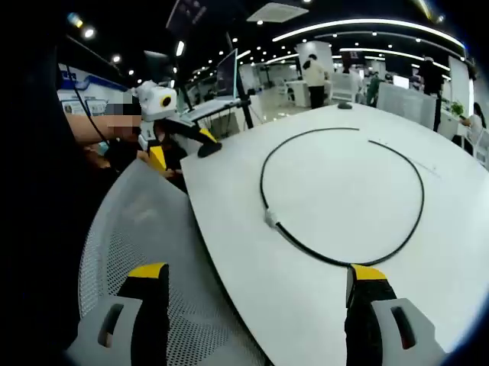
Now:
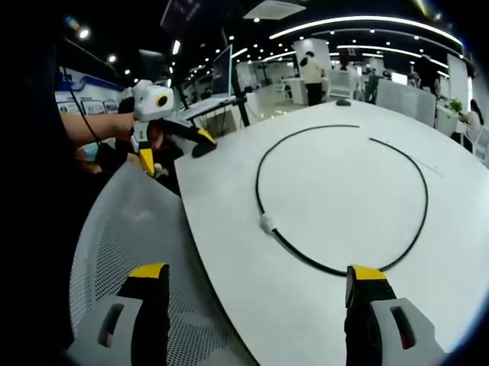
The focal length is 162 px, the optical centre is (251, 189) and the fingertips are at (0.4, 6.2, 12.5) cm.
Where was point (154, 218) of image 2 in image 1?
[162, 215]
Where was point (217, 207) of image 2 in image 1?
[223, 203]
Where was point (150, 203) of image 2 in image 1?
[158, 200]
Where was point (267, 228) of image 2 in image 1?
[271, 222]
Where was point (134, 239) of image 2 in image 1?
[143, 236]
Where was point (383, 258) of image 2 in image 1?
[380, 252]
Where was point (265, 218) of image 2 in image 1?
[269, 213]
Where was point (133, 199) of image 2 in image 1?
[141, 197]
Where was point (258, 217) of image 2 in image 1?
[263, 212]
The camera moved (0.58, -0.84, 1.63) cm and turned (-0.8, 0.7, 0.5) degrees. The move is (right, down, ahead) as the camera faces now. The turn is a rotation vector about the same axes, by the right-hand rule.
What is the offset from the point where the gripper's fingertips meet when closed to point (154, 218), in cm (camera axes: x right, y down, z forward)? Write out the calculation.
Match in image 1: (162, 215)
Lens distortion: too large to triangulate
Depth ≈ 26.5 cm
Right of the camera ≈ -18.4 cm
Down from the camera ≈ 5.4 cm
Offset = (right, down, depth) − fingertips = (-18.4, 5.4, 26.5) − (0.4, 6.2, 12.5) = (-18.8, -0.8, 14.0) cm
If I closed now, would that point be between the fingertips? no
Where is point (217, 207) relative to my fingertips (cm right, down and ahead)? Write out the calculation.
Match in image 1: (223, 203)
Lens distortion: small
Corrected for the turn = (223, 203) rotated by (0.8, -0.7, -0.5) degrees = (221, 201)
Parallax in y = 201 − 207 = -6 px, too small to triangulate
Depth ≈ 32.0 cm
Right of the camera ≈ -6.9 cm
Down from the camera ≈ 3.5 cm
Offset = (right, down, depth) − fingertips = (-6.9, 3.5, 32.0) − (0.4, 6.2, 12.5) = (-7.3, -2.7, 19.5) cm
If I closed now, would that point be between the fingertips? no
